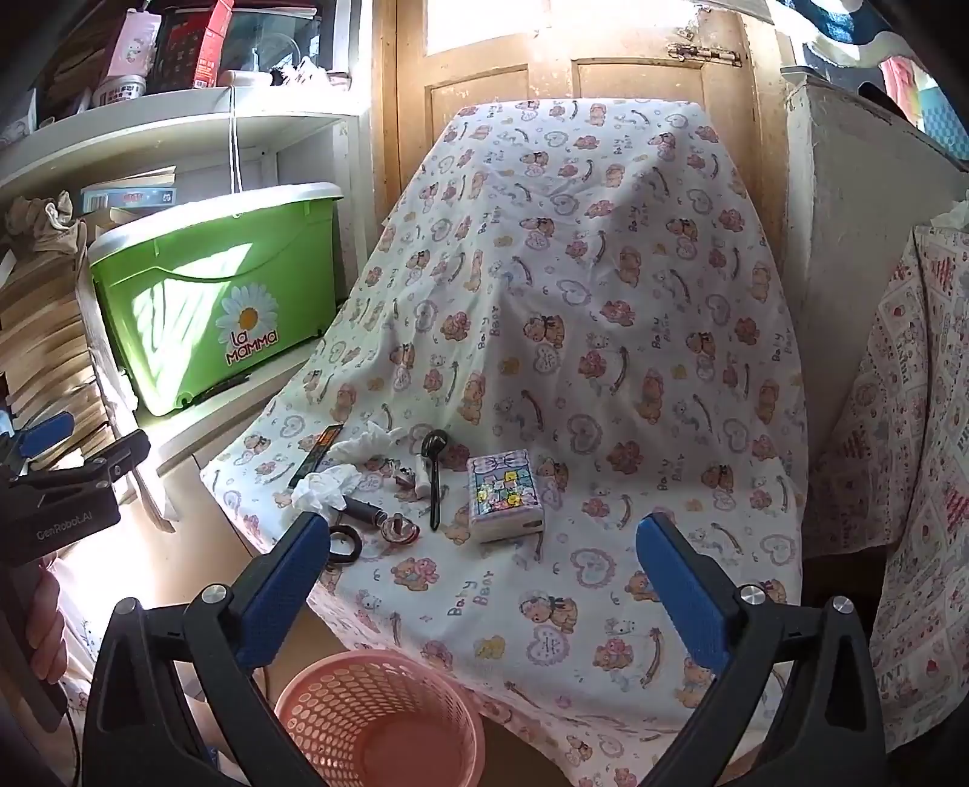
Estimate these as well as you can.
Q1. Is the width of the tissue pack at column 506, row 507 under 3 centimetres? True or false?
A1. False.

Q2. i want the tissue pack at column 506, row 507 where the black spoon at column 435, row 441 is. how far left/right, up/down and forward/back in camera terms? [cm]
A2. 6.2 left; 3.9 up; 9.7 forward

